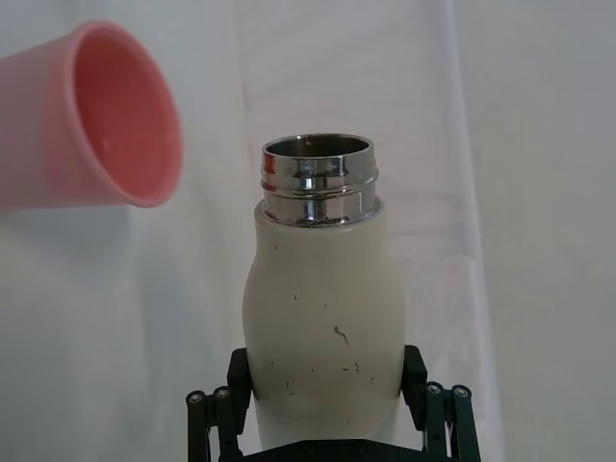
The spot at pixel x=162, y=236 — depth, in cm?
Approximately 30.4cm.

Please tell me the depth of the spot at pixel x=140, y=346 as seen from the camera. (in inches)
I'd say 10.1in.

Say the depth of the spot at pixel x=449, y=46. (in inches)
Looks like 19.7in.

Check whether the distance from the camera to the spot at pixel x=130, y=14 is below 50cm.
Yep.

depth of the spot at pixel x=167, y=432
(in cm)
27.7cm or so.

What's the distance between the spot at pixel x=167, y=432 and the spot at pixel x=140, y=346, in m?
roughly 0.073m

